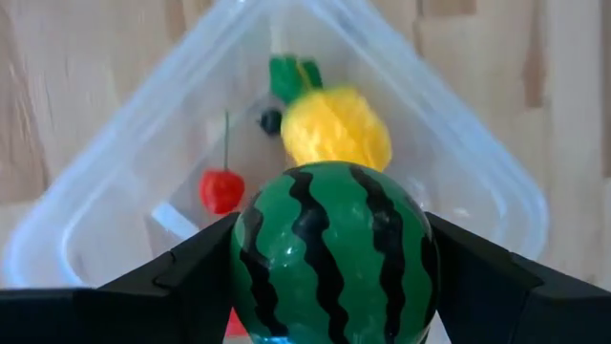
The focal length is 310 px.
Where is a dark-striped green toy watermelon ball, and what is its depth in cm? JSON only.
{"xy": [336, 266], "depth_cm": 7.0}
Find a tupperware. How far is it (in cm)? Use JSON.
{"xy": [117, 210], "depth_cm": 18.1}
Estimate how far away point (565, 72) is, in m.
0.212
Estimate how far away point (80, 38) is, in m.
0.169
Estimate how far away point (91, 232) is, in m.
0.180
